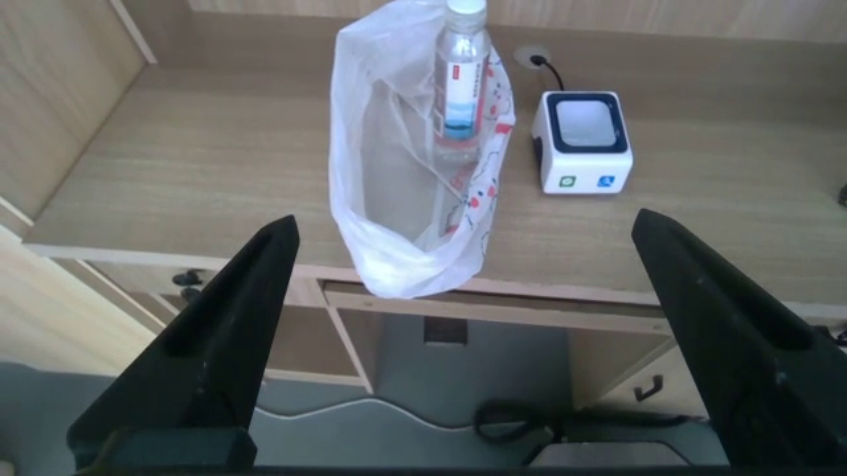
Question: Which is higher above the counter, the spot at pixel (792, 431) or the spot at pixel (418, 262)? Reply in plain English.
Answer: It's the spot at pixel (792, 431).

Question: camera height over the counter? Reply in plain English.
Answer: The camera is at 16.1 in.

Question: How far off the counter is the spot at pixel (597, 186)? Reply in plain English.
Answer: It's 0.7 in up.

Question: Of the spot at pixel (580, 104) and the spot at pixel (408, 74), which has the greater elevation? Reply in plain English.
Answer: It's the spot at pixel (580, 104).

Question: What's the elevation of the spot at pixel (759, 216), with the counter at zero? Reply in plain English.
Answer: Its height is 0.0 in.

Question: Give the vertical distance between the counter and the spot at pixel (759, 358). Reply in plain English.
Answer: It's 13.0 in up.

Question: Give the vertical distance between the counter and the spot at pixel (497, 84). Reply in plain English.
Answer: Its height is 3.6 in.

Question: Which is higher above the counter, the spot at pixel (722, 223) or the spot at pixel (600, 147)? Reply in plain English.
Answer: The spot at pixel (600, 147) is higher.

